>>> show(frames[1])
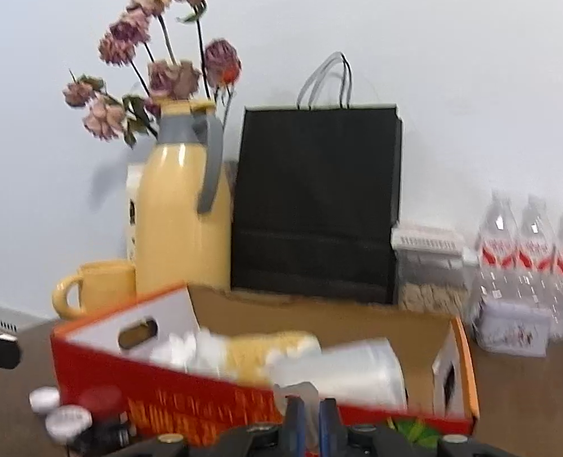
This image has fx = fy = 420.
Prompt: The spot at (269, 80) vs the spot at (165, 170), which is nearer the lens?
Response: The spot at (165, 170)

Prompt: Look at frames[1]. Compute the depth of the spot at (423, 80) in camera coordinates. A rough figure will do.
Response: 66 centimeters

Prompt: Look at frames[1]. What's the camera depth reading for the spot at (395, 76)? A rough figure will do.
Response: 67 centimeters

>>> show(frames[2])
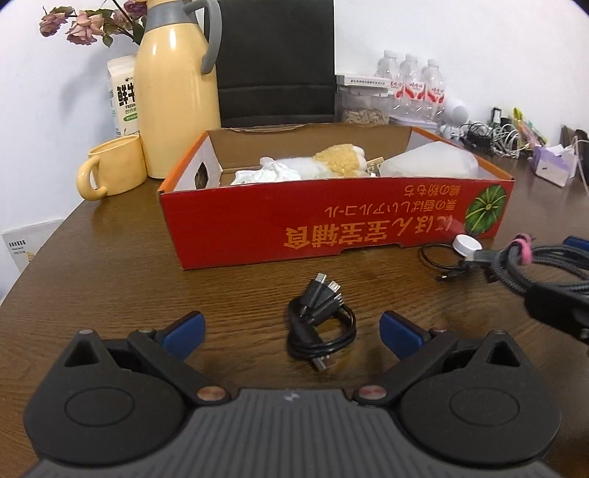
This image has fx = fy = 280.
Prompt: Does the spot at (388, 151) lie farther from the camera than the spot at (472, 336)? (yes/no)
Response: Yes

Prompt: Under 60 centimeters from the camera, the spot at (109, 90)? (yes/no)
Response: Yes

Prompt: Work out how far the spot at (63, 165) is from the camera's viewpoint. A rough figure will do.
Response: 56 centimeters

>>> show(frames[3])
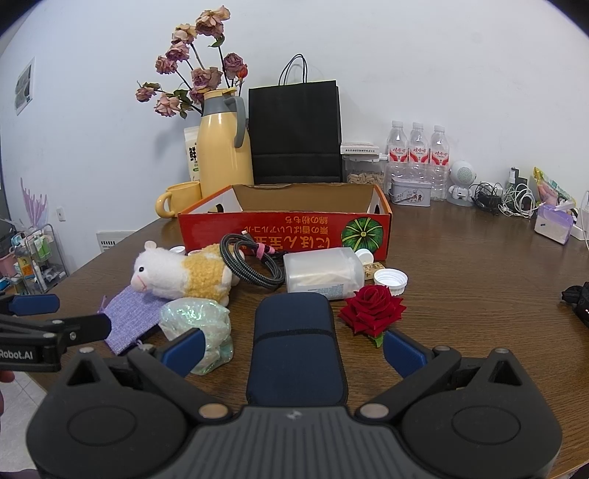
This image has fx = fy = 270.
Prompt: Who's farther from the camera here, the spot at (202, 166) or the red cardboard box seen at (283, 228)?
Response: The spot at (202, 166)

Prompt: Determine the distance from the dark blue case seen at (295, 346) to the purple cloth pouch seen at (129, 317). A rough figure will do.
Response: 20 centimeters

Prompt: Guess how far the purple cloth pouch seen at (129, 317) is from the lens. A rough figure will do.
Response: 26 centimeters

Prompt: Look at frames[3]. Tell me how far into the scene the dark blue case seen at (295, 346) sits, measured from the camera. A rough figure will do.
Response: 20 centimeters

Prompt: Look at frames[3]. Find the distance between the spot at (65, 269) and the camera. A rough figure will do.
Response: 141 centimeters

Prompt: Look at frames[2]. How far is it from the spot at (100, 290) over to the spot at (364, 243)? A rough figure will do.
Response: 23 centimeters

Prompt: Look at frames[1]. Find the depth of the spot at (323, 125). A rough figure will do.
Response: 62 centimeters

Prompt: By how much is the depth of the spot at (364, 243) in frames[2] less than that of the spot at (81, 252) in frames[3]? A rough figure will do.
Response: 107 centimeters

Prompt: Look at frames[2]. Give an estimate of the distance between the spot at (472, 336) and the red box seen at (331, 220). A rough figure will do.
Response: 13 centimeters

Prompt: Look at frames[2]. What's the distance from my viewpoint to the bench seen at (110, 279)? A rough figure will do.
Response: 21 centimeters

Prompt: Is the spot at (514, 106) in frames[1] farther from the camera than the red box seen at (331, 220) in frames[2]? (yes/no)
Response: Yes

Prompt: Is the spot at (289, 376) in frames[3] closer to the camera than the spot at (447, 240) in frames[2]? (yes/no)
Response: Yes

